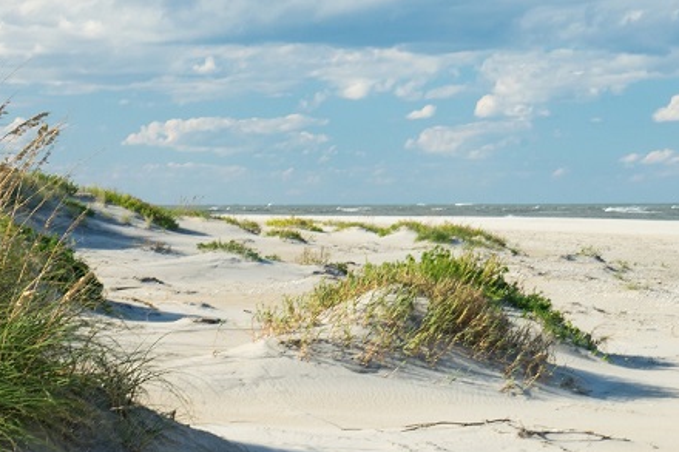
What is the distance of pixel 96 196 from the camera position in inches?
890

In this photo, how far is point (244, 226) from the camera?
25649 mm

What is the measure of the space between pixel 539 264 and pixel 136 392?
1655cm

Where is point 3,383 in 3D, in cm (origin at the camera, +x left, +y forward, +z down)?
(129, 493, 61)

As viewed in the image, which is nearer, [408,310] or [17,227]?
[17,227]

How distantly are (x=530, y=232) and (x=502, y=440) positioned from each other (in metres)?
32.5

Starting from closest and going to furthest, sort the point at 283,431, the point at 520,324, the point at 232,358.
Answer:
the point at 283,431, the point at 232,358, the point at 520,324

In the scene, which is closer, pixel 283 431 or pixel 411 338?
pixel 283 431

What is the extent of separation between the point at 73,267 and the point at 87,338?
2.76 metres

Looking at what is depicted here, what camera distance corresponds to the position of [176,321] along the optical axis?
11135 millimetres

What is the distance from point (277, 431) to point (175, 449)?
1748mm

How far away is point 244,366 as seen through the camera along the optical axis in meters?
8.72

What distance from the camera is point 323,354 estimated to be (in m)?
9.04

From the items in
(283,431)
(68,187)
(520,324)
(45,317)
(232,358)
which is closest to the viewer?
(45,317)

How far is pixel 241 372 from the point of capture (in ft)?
28.3

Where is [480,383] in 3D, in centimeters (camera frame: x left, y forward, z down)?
(-99, 925, 111)

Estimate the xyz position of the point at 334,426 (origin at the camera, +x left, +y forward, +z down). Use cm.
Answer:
(3, 780, 120)

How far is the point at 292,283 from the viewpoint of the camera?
49.2 feet

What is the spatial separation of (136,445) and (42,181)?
1.76m

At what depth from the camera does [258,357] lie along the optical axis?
8888mm

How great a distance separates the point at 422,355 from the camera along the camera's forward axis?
931 centimetres

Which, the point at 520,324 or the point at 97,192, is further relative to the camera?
the point at 97,192

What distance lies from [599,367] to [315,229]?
18.0 meters
